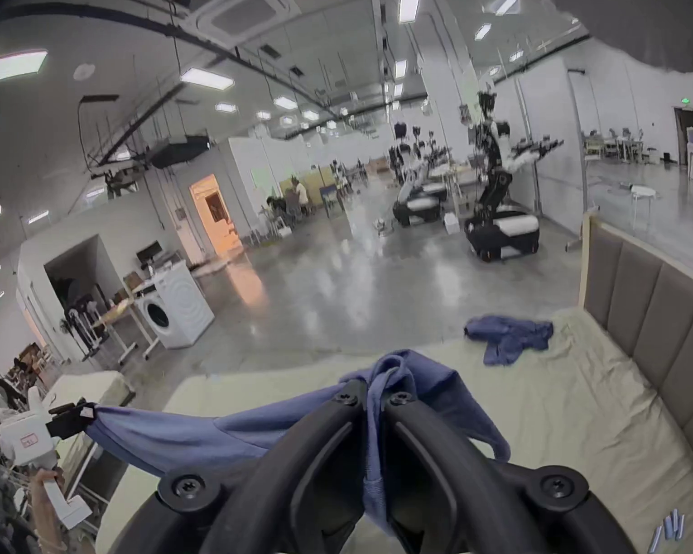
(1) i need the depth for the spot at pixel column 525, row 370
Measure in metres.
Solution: Around 0.63 m.
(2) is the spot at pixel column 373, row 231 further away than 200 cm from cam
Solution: Yes.
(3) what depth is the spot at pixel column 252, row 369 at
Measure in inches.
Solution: Around 74 in.
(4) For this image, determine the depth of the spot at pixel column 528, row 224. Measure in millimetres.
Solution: Around 1881 mm.
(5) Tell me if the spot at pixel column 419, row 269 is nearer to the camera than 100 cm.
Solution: No.
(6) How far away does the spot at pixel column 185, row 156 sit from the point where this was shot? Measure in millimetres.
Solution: Around 5812 mm.
